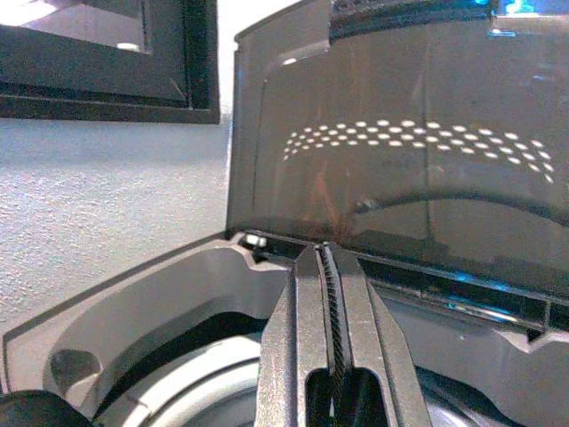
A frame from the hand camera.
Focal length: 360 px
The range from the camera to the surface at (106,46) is 48.1 cm.
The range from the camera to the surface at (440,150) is 32.8 cm.
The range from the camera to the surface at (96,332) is 31.9 cm.
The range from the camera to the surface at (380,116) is 35.2 cm.
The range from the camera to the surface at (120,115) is 47.4 cm.
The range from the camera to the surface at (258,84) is 42.8 cm.
